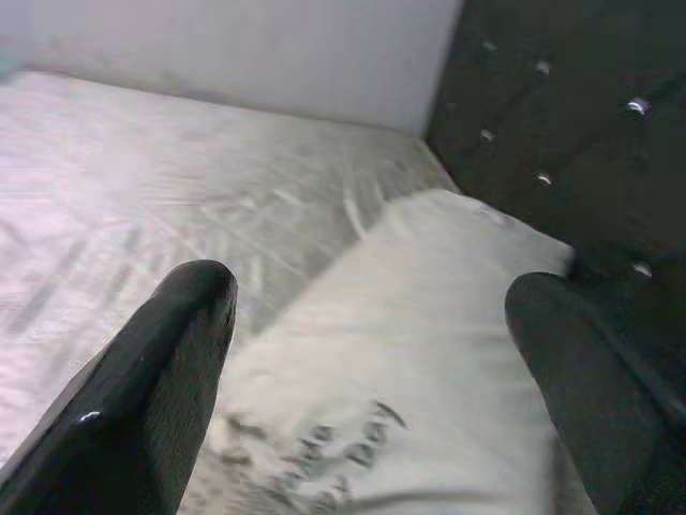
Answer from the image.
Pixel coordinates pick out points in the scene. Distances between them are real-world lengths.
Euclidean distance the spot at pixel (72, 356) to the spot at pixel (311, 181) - 67 centimetres
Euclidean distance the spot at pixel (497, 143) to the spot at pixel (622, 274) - 48 centimetres
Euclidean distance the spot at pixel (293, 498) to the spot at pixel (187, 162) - 81 centimetres
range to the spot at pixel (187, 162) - 101 centimetres
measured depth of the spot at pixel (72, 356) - 52 centimetres
